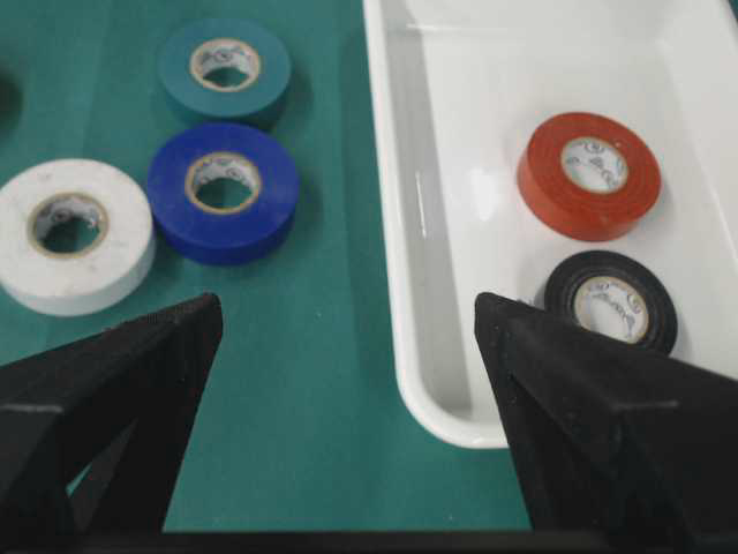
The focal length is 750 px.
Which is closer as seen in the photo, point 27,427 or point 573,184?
point 27,427

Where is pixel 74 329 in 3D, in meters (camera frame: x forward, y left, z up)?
(0.336, 0.131, -0.018)

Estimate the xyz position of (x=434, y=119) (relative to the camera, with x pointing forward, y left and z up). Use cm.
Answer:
(41.8, -3.8, 9.5)

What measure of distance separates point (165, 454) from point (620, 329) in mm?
282

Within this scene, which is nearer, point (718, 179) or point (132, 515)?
point (132, 515)

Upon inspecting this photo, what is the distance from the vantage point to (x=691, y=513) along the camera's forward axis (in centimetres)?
7.8

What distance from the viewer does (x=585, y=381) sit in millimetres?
98

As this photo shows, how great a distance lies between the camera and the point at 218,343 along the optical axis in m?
0.15

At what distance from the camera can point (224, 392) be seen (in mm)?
330

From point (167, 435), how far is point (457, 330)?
9.61 inches

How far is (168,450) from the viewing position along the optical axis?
0.415ft

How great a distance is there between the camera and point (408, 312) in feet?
1.04

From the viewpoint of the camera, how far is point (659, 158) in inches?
16.81

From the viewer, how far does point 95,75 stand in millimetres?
404

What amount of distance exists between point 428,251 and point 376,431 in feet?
0.32

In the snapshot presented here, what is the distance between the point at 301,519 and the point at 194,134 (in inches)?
7.61

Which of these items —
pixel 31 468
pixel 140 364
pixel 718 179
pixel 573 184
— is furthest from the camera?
pixel 718 179

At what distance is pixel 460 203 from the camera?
394 millimetres

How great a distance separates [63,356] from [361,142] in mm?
312

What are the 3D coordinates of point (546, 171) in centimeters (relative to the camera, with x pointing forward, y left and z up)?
(38.7, -9.3, 6.1)

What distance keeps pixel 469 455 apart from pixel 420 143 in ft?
0.57

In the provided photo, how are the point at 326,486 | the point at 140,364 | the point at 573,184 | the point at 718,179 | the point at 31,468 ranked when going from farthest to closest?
the point at 718,179
the point at 573,184
the point at 326,486
the point at 140,364
the point at 31,468

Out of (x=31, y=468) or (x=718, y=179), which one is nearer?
(x=31, y=468)
